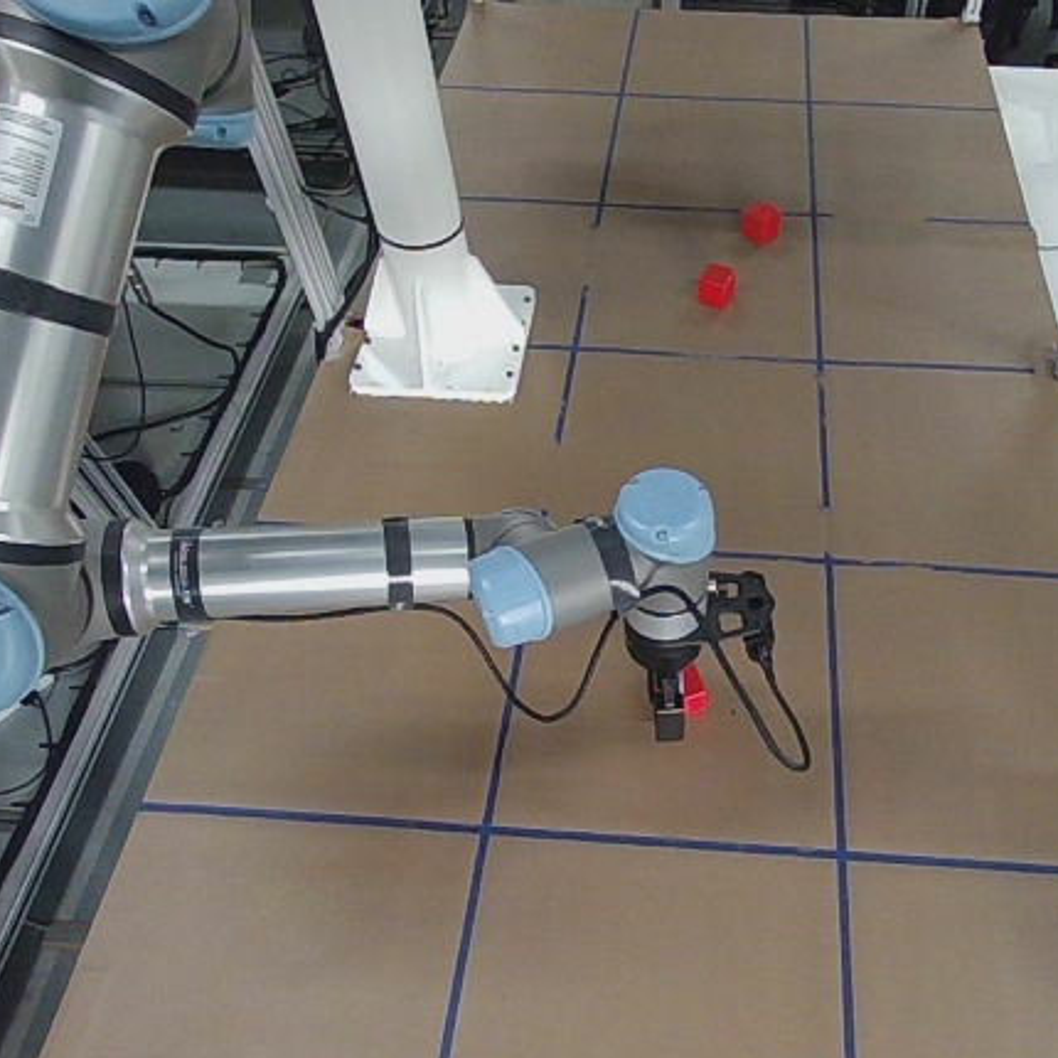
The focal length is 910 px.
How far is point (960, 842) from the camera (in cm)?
101.8
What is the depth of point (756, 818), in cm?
103.1
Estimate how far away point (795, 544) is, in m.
1.258
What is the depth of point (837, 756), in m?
1.074
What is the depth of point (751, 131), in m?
1.868
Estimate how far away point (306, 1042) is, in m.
0.901
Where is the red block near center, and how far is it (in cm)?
(717, 284), 151.8 cm
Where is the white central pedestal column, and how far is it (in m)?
(436, 326), 1.374 m
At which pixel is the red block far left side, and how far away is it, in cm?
(761, 220), 162.0 cm
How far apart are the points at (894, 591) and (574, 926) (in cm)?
59.2
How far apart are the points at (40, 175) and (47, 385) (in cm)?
11.9
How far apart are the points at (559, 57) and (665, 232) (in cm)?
70.2
